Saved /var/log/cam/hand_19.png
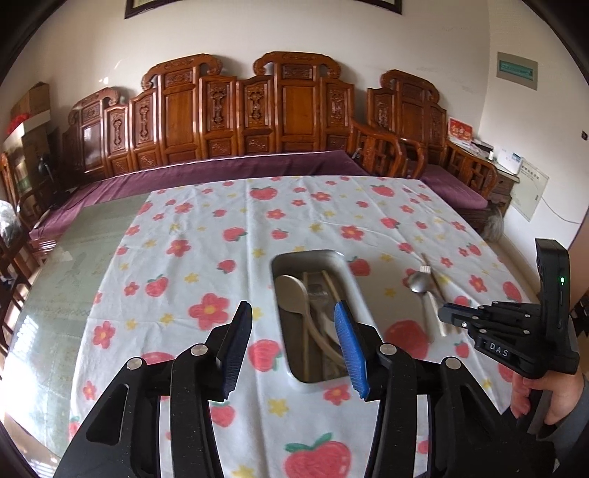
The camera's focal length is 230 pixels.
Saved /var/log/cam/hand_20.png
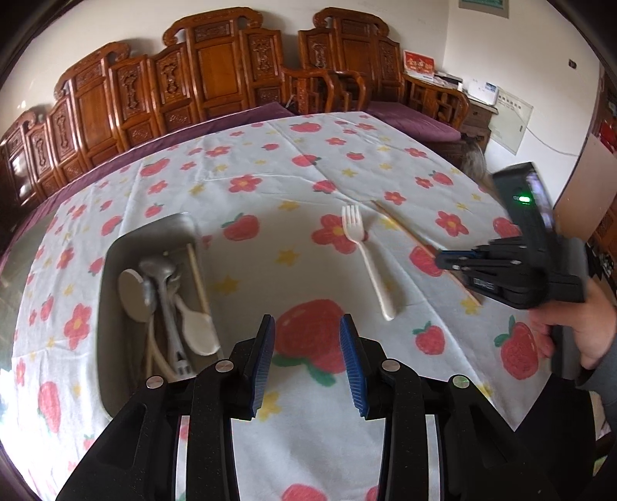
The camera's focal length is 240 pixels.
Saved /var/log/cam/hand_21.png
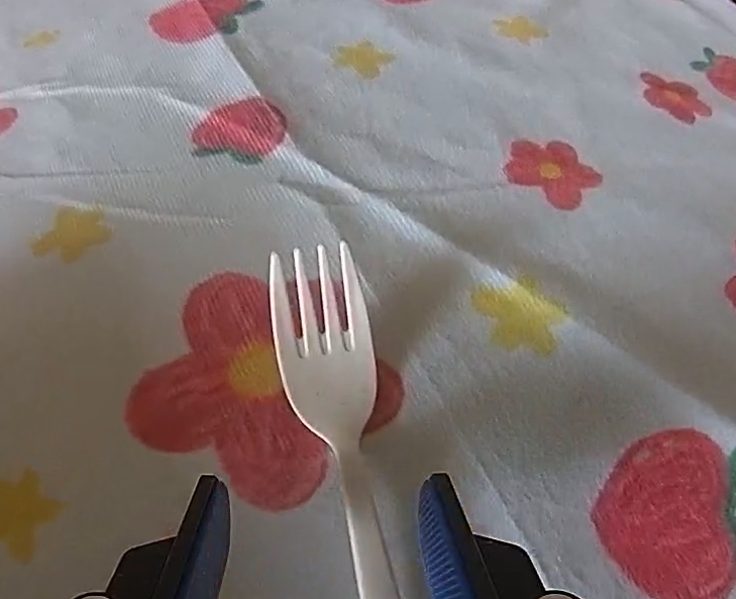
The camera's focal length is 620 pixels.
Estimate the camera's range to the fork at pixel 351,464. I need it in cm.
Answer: 14.5 cm or so.
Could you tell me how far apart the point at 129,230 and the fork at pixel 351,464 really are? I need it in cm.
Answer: Looks like 10.5 cm.
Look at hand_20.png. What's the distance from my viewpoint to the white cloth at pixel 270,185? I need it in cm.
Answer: 36.1 cm from the camera.
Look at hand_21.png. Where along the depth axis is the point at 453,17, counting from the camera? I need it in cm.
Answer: Looks like 27.3 cm.
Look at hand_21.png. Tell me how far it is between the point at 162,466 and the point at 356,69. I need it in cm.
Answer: Around 17.4 cm, point to point.
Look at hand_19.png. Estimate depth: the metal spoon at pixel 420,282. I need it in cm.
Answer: Close to 37.8 cm.
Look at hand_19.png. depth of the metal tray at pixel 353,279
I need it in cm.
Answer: I'd estimate 33.2 cm.
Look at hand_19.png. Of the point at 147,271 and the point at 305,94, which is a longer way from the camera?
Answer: The farther one is the point at 305,94.
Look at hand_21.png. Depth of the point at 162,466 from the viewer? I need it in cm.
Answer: Estimated at 14.4 cm.
